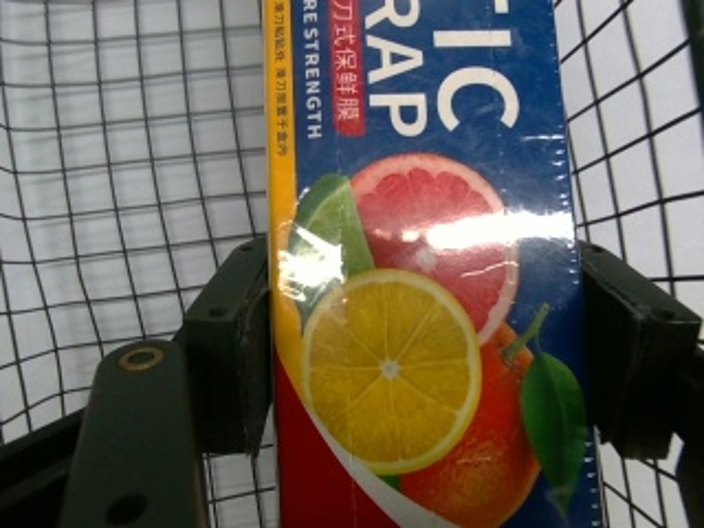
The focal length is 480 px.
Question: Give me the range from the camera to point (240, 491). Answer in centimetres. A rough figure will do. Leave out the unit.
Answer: 15

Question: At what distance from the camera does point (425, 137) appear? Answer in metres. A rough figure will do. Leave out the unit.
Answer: 0.08

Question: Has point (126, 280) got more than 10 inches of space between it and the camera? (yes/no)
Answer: No.

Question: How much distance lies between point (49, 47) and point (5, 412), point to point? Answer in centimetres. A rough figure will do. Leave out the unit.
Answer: 12

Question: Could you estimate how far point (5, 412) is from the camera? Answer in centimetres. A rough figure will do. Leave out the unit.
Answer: 15

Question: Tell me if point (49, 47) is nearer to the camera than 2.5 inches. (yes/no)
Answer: No.

